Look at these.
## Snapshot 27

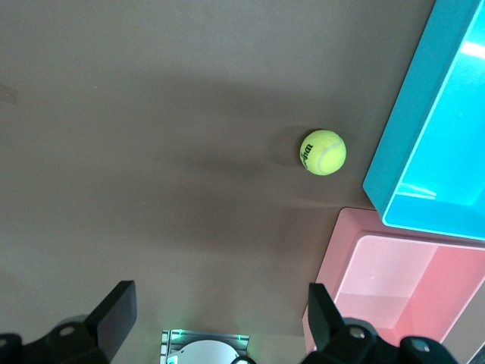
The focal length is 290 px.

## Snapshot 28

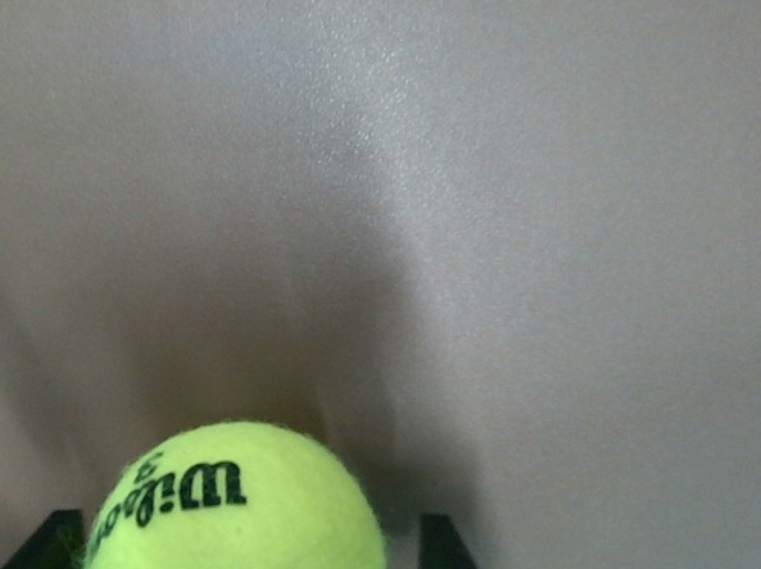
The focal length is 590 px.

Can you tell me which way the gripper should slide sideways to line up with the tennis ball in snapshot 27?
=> Right.
